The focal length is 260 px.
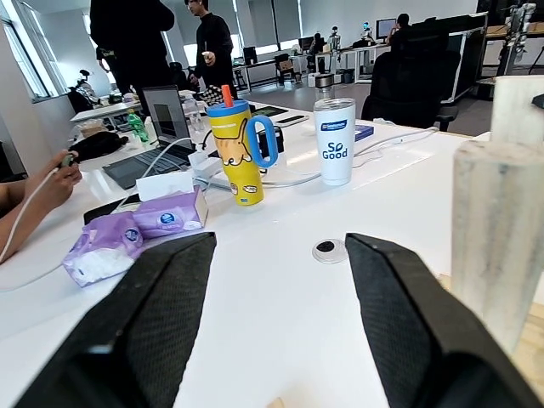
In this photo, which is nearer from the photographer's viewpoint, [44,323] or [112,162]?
[44,323]

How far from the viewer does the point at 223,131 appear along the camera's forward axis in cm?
48.8

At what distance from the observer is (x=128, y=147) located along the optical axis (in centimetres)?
120.0

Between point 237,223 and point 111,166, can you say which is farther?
point 111,166

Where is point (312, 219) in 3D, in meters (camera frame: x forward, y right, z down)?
(0.489, 0.067, -0.005)

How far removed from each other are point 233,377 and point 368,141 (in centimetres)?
73.0

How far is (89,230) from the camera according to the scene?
44.8 cm

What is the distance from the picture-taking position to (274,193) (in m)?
0.613

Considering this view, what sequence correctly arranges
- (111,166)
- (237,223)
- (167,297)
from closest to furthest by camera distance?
(167,297) → (237,223) → (111,166)

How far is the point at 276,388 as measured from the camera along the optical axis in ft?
0.833

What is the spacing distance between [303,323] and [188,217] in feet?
1.043

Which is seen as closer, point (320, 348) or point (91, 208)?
point (320, 348)

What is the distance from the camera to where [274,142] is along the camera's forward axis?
49.2cm

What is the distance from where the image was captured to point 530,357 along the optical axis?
0.218 meters

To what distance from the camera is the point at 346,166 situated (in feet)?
1.865

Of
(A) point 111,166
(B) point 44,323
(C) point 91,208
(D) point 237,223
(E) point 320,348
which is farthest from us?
(A) point 111,166

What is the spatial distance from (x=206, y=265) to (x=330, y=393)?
0.222 m

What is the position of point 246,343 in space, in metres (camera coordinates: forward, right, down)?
(0.299, -0.036, 0.141)

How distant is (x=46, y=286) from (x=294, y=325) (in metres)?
0.447

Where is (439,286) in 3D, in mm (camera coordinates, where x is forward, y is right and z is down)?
(60, 38, 15)

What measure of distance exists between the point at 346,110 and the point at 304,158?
0.881 feet

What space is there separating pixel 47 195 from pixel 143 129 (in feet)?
2.435

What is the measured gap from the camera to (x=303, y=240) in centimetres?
44.2
